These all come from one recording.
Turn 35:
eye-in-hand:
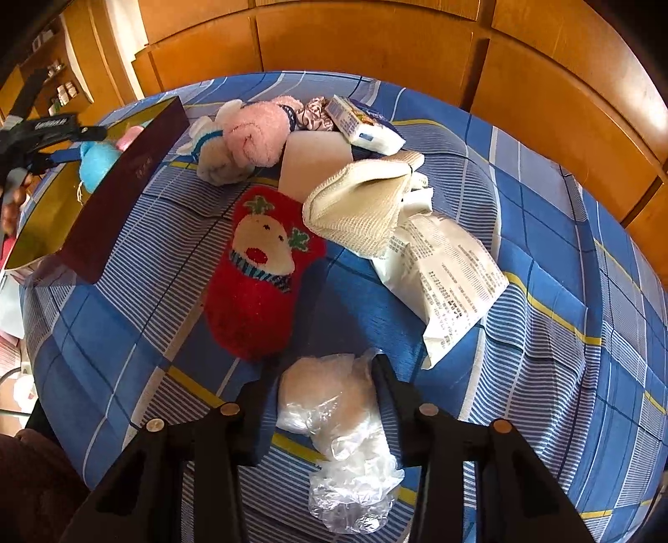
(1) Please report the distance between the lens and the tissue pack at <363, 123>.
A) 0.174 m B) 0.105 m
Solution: A
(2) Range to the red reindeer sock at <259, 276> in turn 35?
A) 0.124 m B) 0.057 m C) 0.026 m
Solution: A
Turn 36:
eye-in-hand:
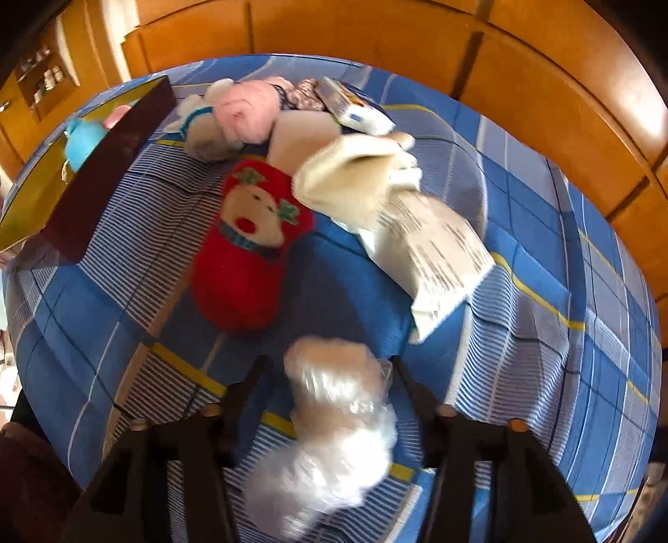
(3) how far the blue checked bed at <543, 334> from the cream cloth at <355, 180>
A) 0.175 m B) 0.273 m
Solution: A
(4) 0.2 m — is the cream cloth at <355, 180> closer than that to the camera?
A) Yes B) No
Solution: A
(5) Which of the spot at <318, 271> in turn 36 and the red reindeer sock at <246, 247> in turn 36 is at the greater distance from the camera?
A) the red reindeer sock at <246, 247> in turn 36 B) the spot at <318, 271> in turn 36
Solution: B
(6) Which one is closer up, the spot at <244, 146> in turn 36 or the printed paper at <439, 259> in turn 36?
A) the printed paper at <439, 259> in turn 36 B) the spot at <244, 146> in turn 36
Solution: A
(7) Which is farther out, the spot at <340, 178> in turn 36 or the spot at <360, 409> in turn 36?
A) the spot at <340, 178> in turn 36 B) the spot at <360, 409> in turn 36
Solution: A
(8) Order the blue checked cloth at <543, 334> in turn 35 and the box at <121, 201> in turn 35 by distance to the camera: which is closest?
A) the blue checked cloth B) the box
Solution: A
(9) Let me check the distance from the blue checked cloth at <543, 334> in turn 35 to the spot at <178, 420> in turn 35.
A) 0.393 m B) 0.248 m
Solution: B
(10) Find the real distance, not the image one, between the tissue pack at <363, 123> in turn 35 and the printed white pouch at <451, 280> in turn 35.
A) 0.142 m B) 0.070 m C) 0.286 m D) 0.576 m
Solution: A
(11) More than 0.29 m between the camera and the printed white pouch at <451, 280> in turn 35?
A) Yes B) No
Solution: B
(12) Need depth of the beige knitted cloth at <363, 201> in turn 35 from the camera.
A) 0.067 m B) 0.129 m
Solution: B
